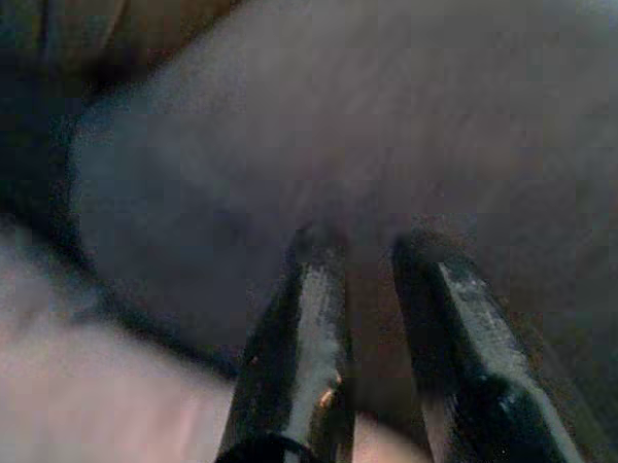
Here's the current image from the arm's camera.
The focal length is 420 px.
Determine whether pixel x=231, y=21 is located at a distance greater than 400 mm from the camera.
no

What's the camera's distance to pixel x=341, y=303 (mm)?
69

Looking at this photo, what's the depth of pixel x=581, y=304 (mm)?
150

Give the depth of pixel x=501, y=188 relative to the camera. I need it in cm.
15.8

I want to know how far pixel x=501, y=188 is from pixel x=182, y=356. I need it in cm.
18.7

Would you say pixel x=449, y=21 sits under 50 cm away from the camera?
yes

